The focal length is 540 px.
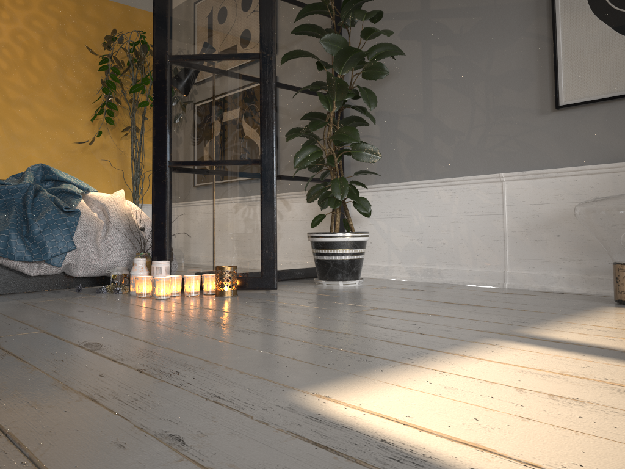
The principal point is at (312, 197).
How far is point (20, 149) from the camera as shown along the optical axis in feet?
15.7

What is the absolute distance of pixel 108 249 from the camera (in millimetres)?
2941

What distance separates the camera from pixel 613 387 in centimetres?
104

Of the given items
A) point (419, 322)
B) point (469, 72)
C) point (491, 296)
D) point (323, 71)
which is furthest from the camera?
point (323, 71)

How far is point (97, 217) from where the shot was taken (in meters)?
3.11

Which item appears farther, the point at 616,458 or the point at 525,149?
the point at 525,149

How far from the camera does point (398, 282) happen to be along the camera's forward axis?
10.3 ft

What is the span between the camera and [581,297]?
2.39 metres

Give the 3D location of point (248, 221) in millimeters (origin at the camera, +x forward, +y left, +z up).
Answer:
(2753, 325, -121)

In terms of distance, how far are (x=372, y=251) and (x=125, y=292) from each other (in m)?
1.55

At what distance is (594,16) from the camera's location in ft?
8.29

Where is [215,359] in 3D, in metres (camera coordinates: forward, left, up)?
(1.30, 0.23, -0.39)

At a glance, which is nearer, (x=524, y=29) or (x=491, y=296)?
(x=491, y=296)

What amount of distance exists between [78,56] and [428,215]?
12.5ft

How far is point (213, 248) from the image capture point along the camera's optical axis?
275cm

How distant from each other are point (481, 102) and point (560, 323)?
156cm

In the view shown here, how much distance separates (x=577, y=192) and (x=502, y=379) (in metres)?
1.76

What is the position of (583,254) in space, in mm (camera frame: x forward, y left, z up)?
(2552, -1279, -271)

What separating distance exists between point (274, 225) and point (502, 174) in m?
1.22

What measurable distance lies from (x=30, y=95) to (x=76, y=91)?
16.4 inches

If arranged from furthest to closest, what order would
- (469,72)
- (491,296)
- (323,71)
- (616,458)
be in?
(323,71)
(469,72)
(491,296)
(616,458)

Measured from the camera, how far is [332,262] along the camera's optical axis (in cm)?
297

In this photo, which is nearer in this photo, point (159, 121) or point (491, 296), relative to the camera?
point (491, 296)
